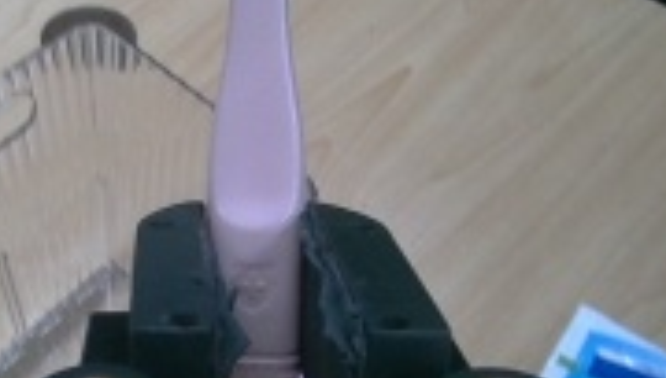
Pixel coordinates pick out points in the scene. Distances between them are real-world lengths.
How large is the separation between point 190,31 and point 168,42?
15 millimetres

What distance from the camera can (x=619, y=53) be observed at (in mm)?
466

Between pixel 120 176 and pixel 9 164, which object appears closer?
pixel 9 164

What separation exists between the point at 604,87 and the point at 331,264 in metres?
0.385

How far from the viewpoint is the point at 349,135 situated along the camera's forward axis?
0.392m

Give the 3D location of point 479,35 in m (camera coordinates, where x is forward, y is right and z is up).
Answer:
(0.458, 0.075, 0.080)

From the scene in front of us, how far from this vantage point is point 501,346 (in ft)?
1.082

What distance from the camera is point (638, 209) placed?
0.393 metres

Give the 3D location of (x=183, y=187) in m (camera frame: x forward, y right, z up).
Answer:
(0.263, -0.050, 0.001)

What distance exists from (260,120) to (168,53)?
32.9cm

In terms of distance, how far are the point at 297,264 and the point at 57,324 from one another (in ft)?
0.740

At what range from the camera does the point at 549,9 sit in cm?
48.3

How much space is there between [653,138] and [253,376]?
0.372 meters

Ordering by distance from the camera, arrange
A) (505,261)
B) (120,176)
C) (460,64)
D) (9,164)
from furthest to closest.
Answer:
1. (460,64)
2. (505,261)
3. (120,176)
4. (9,164)

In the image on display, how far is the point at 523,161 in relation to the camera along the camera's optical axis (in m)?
0.401

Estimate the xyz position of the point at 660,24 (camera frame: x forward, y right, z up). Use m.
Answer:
(0.490, 0.177, 0.088)

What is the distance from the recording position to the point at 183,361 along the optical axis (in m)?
0.076

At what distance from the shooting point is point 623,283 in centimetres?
36.2

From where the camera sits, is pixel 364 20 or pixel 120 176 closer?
pixel 120 176

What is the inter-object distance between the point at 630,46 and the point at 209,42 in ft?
0.746

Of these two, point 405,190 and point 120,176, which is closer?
point 120,176

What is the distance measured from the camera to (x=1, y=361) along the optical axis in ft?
0.915

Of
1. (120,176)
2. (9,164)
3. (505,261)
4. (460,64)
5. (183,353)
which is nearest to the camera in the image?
(183,353)
